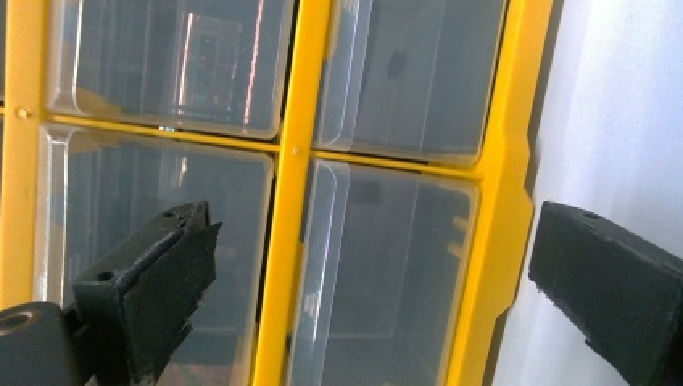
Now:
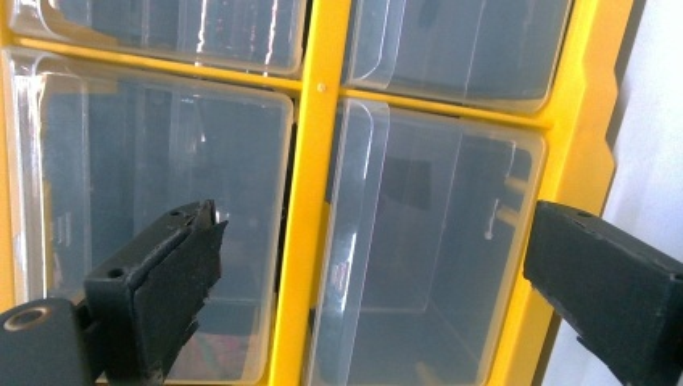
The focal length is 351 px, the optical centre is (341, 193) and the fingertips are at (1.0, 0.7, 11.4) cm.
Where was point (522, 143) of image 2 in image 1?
[462, 191]
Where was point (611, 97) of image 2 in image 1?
[525, 156]
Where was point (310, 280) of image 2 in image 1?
[287, 309]
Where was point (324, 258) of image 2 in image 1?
[299, 289]
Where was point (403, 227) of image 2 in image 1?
[372, 260]
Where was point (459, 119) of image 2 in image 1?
[412, 173]
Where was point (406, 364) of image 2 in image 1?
[375, 383]
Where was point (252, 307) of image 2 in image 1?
[235, 336]
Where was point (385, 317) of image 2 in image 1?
[357, 342]
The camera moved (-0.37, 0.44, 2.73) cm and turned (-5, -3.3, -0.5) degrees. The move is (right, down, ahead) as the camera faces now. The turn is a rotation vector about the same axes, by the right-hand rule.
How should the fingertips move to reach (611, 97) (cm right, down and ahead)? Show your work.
In image 1: (525, 156)
Lens distortion: small
With the camera's turn undone = (525, 156) rotated by (5, 3.3, 0.5) degrees = (555, 125)
Shift in x = 555 − 611 = -56 px
Pixels from centre = 555 − 341 = 214 px
Depth = (focal length × move right − pixels from centre × move ahead) ÷ shift = (351 × (-0.37) − 214 × 2.73) ÷ (-56) = (-129.87 − 584.22) ÷ (-56) = -714.09 ÷ (-56) = 12.8 cm
Right of the camera ≈ 10.0 cm
Down from the camera ≈ -3.5 cm
Offset = (right, down, depth) − fingertips = (10.0, -3.5, 12.8) − (1.0, 0.7, 11.4) = (9.0, -4.2, 1.4) cm
Between the fingers? no
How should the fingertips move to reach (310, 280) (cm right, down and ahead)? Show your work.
In image 1: (287, 309)
Lens distortion: small
With the camera's turn undone = (287, 309) rotated by (5, 3.3, 0.5) degrees = (308, 275)
Shift in y = 275 − 280 = -5 px, too small to triangulate
Depth by eye ≈ 13.1 cm
Right of the camera = (x − centre x) × depth ÷ focal length = (310 − 341) × 13.1 ÷ 351 = -1.2 cm
Down from the camera = (y − centre y) × depth ÷ focal length = (280 − 193) × 13.1 ÷ 351 = 3.2 cm
Offset = (right, down, depth) − fingertips = (-1.2, 3.2, 13.1) − (1.0, 0.7, 11.4) = (-2.2, 2.5, 1.7) cm
Between the fingers? no
